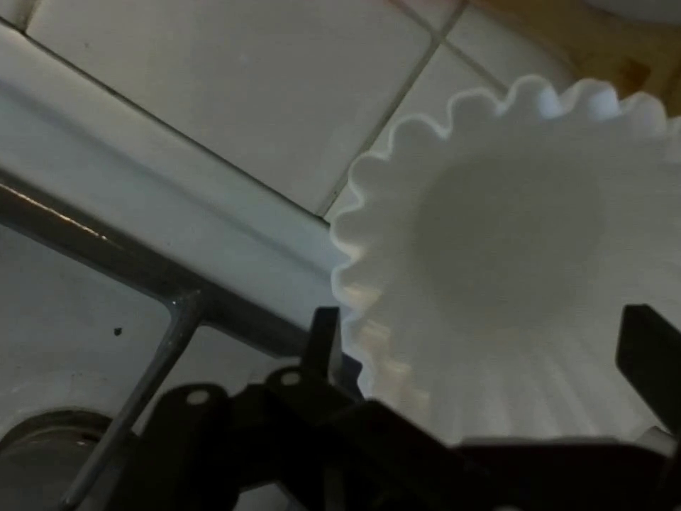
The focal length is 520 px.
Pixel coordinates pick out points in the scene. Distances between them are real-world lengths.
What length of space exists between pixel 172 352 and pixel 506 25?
0.174 m

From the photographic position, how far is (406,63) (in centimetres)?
19.1

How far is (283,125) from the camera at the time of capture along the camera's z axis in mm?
196

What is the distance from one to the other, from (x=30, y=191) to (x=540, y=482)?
194 mm

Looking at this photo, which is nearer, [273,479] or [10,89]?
[273,479]

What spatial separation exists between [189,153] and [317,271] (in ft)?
0.222

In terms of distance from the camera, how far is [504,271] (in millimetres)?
211

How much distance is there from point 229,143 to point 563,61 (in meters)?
0.131

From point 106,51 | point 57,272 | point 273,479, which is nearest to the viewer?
point 273,479

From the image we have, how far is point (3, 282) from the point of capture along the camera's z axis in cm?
23.8

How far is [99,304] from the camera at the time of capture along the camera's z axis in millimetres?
247

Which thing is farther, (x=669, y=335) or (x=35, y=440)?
(x=35, y=440)

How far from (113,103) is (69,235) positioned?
52mm

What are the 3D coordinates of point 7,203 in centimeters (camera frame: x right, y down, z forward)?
(-11.7, -1.8, 19.6)

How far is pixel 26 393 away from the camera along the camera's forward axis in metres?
0.259

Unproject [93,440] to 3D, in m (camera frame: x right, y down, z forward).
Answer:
(-0.112, 0.085, 0.248)

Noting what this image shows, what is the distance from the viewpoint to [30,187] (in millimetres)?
199

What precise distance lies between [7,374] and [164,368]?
0.101 meters

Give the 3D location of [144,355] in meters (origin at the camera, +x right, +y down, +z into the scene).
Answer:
(-0.093, 0.048, 0.259)

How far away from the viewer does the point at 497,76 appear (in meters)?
0.195

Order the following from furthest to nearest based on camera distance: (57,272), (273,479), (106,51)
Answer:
(57,272) > (106,51) > (273,479)

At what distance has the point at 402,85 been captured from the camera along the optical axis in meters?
0.193
